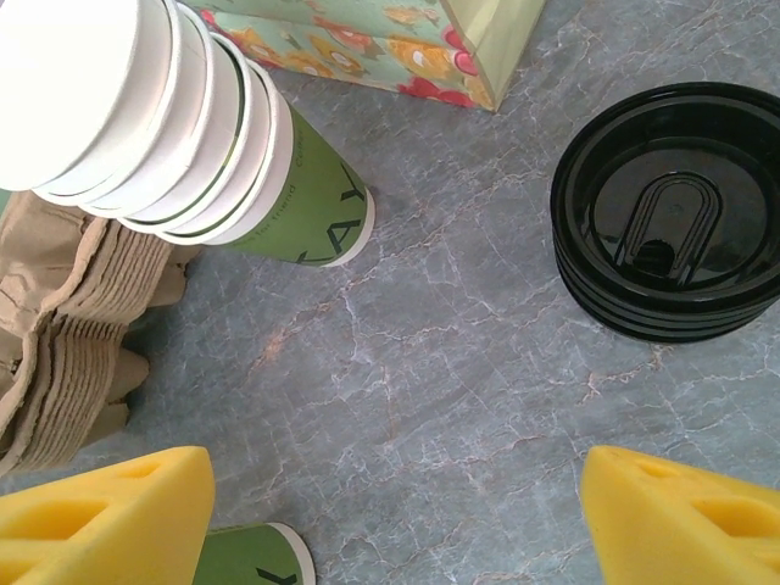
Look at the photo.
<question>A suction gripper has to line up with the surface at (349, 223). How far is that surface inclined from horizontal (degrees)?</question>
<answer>about 84 deg</answer>
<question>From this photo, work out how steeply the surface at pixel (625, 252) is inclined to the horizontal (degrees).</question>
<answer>about 18 deg</answer>
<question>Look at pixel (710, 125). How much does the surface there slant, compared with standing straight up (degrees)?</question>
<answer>about 20 deg</answer>
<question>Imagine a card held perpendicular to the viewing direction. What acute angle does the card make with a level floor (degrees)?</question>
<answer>about 29 deg</answer>
